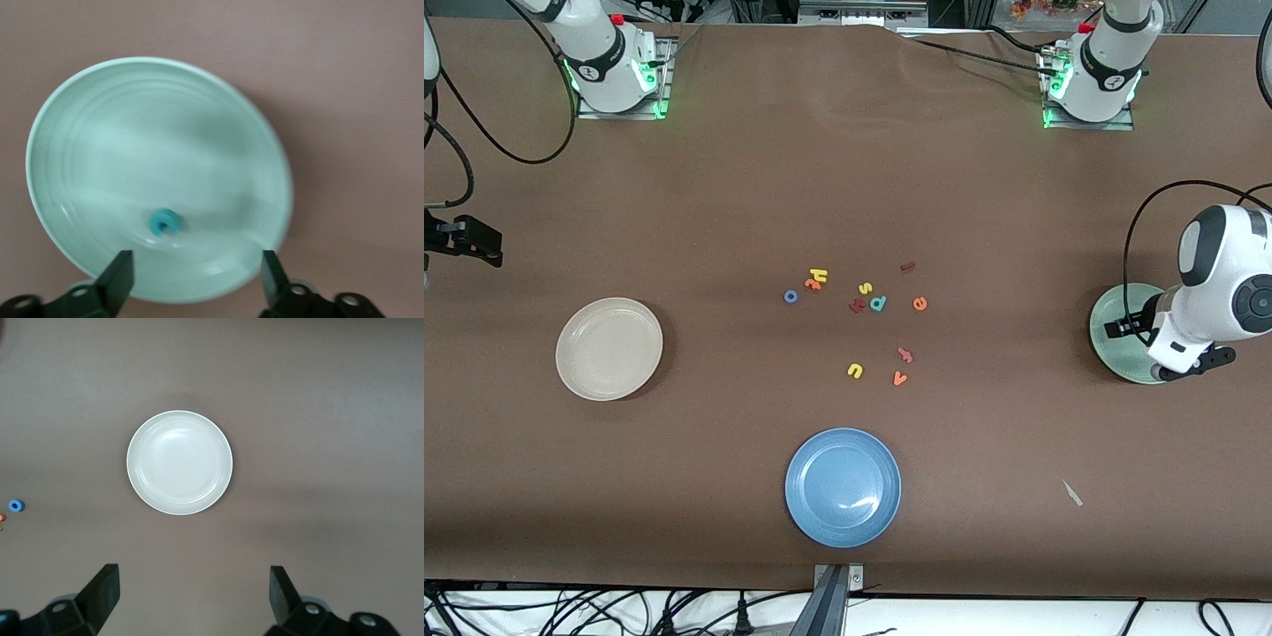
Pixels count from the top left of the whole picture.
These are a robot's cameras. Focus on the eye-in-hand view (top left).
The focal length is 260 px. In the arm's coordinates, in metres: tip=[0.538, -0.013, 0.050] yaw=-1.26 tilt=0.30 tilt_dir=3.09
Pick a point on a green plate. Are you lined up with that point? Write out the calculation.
Green plate: pixel (99, 131)
Spot straight below the gripper: (208, 215)
Offset right in the picture ≈ -0.083 m
Offset up in the picture ≈ 0.070 m
Picture right, in the arm's axes = (cos(yaw), sin(yaw)) = (cos(-1.26), sin(-1.26)) = (0.306, -0.952)
Picture up, in the arm's axes = (-sin(yaw), cos(yaw)) = (0.952, 0.306)
Move = offset right * picture right + offset up * picture up = -0.083 * (0.306, -0.952) + 0.070 * (0.952, 0.306) = (0.041, 0.100) m
Target = tip + move = (0.538, -0.013) + (0.041, 0.100) = (0.579, 0.087) m
Length of the move = sqrt(0.041^2 + 0.100^2) = 0.108 m
Lined up (within 0.02 m)? 0.108 >= 0.02, so no
